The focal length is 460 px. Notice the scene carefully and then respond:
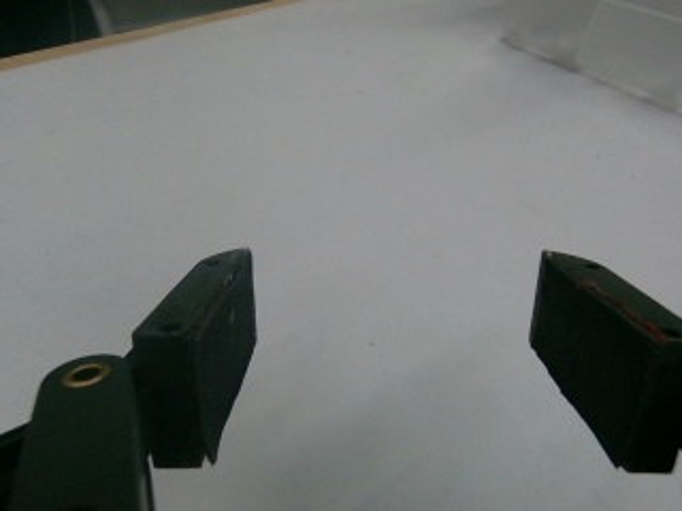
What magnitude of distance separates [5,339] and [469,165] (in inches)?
9.15

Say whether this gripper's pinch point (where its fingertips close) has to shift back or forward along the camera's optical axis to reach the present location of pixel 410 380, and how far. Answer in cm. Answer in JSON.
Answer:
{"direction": "forward", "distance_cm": 5.3}

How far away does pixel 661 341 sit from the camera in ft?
0.217

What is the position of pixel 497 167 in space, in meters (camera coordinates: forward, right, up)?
(0.257, 0.088, 0.050)

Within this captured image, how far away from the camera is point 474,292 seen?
195 mm

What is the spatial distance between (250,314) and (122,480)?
0.177 feet

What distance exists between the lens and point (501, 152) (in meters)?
0.268

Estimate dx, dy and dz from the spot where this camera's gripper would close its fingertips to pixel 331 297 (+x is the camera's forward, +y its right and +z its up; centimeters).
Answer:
(8.0, -1.6, -1.0)

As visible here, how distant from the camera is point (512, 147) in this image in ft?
0.889

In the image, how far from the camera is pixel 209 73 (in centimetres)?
33.9

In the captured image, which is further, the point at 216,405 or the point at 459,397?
the point at 459,397

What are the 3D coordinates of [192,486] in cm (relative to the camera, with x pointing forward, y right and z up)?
(14.1, -4.5, -7.0)

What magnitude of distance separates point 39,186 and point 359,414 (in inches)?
8.18

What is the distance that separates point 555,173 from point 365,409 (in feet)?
0.580

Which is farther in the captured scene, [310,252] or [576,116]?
[576,116]

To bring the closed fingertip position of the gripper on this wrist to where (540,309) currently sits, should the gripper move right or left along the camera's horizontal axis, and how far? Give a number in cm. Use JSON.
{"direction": "right", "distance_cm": 3.2}

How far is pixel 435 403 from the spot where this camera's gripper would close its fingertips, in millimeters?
67

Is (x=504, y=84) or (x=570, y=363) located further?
(x=504, y=84)

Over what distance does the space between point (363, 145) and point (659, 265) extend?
16.2 centimetres

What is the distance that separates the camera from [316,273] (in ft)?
0.665

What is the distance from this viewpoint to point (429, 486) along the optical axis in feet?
0.463

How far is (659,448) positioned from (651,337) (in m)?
0.019

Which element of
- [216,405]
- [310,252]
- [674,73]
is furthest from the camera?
[674,73]

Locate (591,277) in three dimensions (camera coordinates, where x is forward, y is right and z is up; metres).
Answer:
(0.086, 0.048, -0.004)

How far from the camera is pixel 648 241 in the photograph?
21.6cm

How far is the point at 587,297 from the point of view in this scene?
8.2 cm

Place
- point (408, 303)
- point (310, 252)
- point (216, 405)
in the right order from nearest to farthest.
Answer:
point (216, 405)
point (408, 303)
point (310, 252)
